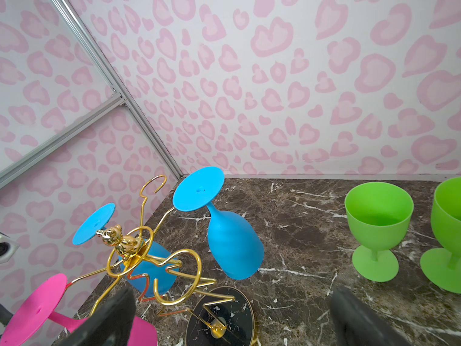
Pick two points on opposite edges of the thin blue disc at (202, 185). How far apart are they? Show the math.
Physical size ≈ 7.4 cm
Edge pixels: (176, 208), (221, 170)
Apparent size = √((221 − 176)² + (208 − 170)²) = 59 px
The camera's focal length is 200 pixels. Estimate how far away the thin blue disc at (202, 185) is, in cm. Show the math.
Distance from the camera = focal length × physical size / apparent size = 200 × 7.4 / 59 = 25.1 cm
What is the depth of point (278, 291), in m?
0.436
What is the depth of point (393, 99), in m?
0.433
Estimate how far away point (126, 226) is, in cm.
83.3
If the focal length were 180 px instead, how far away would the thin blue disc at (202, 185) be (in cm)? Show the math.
Distance from the camera = focal length × physical size / apparent size = 180 × 7.4 / 59 = 22.6 cm
